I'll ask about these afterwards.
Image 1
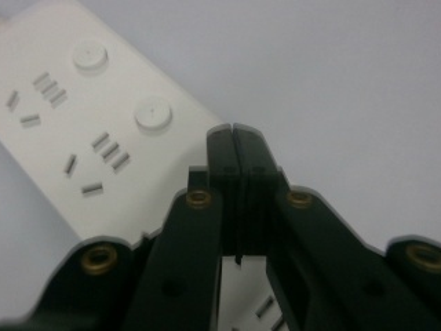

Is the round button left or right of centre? Left.
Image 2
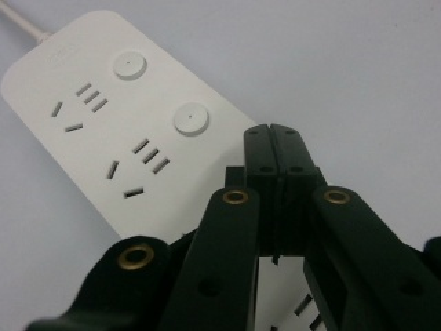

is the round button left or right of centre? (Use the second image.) Left.
